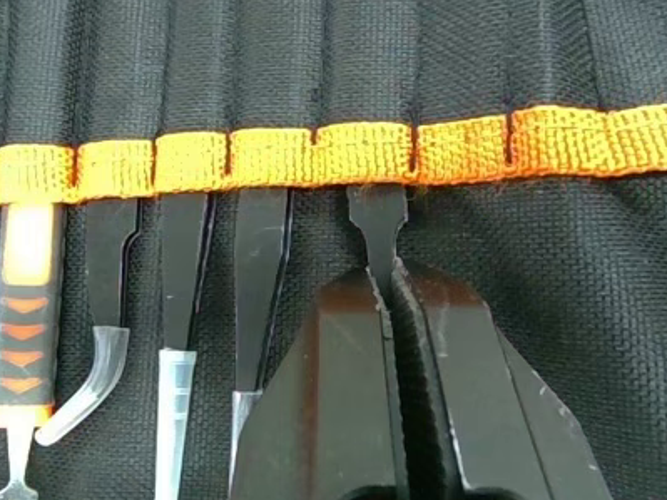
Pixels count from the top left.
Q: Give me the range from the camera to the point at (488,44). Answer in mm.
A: 102 millimeters
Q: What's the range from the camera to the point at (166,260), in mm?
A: 109 millimeters
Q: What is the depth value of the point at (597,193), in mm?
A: 97 millimeters
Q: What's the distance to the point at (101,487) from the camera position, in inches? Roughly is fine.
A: 4 inches
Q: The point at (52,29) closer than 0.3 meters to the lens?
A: Yes
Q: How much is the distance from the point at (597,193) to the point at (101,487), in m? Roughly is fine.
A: 0.09 meters
